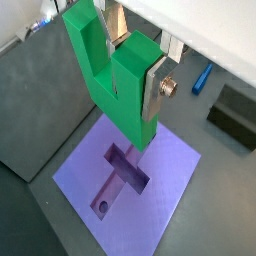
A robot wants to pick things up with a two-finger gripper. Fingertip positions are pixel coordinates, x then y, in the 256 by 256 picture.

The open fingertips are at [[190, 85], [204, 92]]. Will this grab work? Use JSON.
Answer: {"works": true}

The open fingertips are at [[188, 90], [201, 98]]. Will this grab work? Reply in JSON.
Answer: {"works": false, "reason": "off_balance"}

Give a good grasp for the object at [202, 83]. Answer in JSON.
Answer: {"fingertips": [[196, 76], [209, 83]]}

